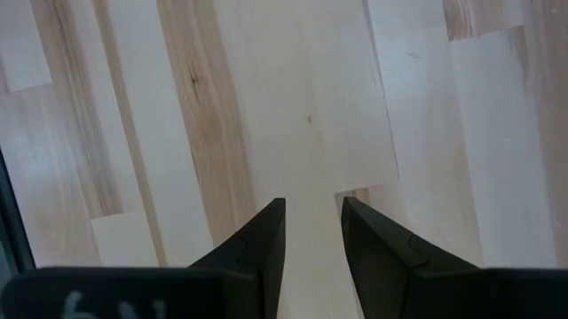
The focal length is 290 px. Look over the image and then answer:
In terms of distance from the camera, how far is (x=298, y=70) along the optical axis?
7.18 inches

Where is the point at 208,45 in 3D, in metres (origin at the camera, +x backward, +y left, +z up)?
(-0.186, 0.051, 0.075)

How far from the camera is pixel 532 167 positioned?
0.575ft

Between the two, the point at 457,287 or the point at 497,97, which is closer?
the point at 457,287

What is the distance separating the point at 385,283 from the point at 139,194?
18.2 centimetres

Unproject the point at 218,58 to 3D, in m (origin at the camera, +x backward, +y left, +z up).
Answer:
(-0.186, 0.044, 0.067)

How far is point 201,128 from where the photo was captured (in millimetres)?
192

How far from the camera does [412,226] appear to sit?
0.608 feet

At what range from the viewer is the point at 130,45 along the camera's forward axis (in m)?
0.190

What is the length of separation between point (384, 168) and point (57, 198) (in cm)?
23.1

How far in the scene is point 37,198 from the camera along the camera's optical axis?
20.7 centimetres

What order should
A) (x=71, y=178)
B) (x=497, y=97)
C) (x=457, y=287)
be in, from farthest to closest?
(x=71, y=178), (x=497, y=97), (x=457, y=287)

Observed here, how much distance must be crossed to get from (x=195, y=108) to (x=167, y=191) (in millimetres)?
61

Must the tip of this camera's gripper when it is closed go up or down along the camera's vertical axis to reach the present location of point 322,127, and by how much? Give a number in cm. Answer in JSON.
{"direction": "up", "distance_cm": 4.0}

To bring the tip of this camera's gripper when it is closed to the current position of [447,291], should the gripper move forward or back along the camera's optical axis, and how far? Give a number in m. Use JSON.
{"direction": "back", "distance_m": 0.063}

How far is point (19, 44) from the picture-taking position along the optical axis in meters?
0.197

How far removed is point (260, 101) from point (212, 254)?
5.35 inches

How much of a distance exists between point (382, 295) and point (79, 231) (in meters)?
0.222

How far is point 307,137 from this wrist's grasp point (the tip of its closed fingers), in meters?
0.084

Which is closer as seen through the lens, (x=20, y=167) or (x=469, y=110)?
(x=469, y=110)

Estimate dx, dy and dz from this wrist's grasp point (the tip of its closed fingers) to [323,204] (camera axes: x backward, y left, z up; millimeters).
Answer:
(-80, -14, -10)

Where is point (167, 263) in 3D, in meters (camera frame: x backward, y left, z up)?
(-0.203, 0.084, -0.073)

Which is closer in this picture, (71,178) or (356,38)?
(356,38)

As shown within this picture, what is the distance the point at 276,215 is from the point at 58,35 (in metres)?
0.213

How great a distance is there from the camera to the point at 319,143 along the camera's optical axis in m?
0.186

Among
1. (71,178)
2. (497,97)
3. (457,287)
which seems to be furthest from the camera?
(71,178)

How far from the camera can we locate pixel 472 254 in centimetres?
18.3
